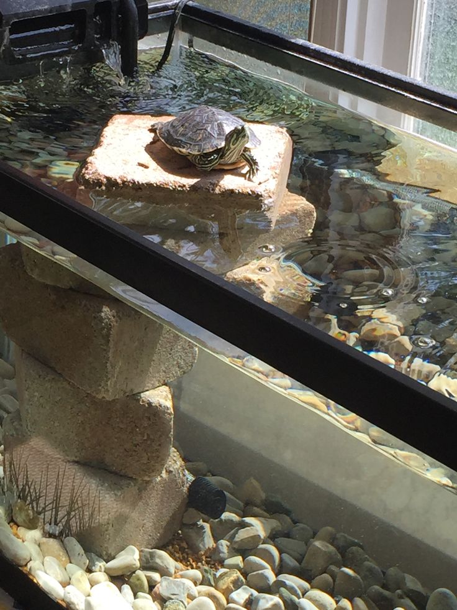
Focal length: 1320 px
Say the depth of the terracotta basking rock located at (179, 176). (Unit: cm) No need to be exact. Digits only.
129

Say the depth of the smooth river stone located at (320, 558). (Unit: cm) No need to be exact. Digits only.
115

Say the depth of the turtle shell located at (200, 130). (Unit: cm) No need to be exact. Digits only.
131

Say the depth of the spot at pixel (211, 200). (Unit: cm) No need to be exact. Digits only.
126

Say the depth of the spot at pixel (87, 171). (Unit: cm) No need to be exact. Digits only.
127

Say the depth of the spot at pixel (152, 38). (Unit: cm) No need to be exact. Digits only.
173

